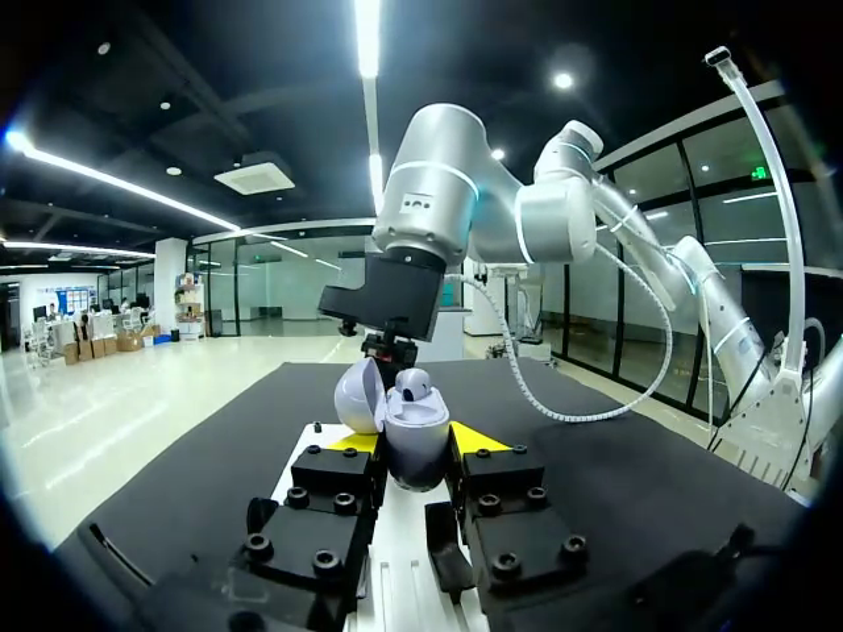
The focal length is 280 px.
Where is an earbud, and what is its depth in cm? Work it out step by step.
Location: (414, 381)
Edges: (395, 384), (431, 384)
Span in the image = 431 − 395 = 36 px
Actual span ≈ 1.6 cm
Depth = focal length × actual span / span in the image = 280 × 1.6 / 36 = 12.4 cm
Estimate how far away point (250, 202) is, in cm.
386.5
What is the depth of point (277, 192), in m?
3.75
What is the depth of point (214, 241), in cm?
458.6
